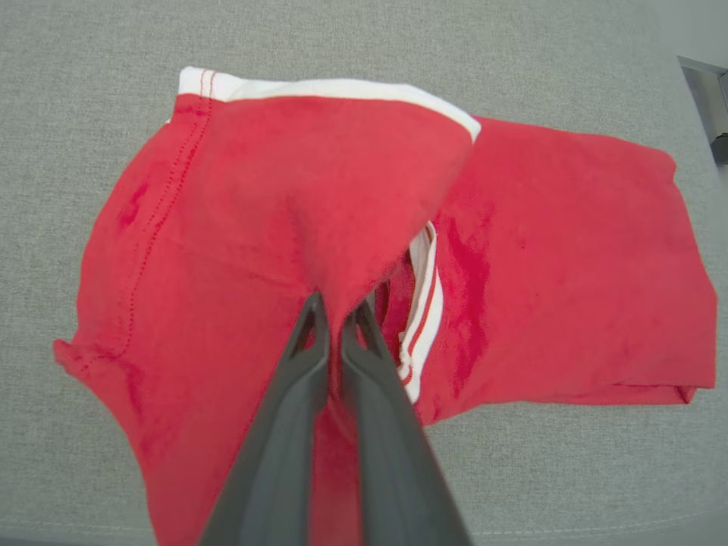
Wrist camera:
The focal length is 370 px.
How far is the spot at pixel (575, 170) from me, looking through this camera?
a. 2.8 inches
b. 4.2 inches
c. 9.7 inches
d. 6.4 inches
c

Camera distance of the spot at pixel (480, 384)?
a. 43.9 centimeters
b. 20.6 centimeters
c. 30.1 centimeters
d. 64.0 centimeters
b

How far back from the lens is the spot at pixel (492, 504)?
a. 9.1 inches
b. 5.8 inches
a

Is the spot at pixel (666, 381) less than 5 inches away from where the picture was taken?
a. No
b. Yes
a

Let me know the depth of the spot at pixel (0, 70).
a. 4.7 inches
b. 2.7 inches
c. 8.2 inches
c

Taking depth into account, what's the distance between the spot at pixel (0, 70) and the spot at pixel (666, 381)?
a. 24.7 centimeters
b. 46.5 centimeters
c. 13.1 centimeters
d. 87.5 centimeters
b

